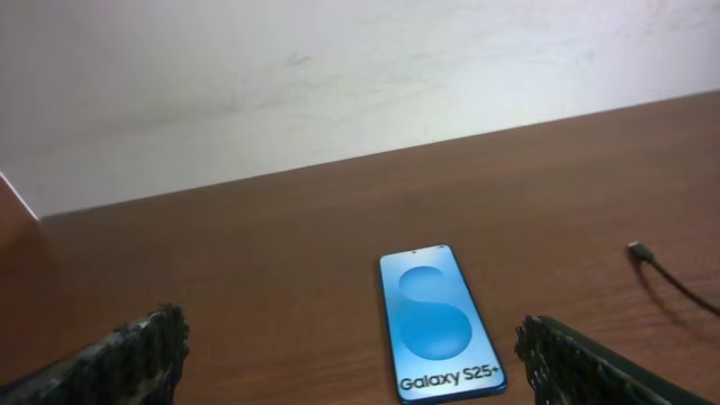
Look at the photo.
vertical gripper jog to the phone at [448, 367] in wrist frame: down 146 millimetres
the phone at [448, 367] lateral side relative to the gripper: right
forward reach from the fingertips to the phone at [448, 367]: 110 millimetres
